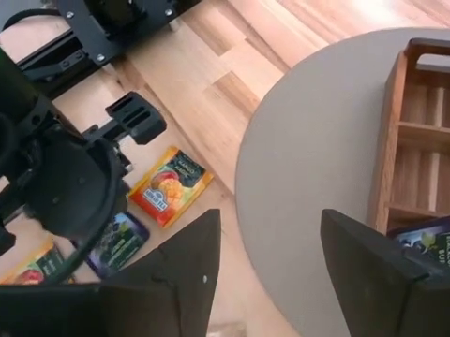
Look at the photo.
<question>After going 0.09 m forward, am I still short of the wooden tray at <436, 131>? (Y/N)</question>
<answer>Y</answer>
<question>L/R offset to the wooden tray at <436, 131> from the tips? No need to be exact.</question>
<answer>Right by 0.15 m</answer>
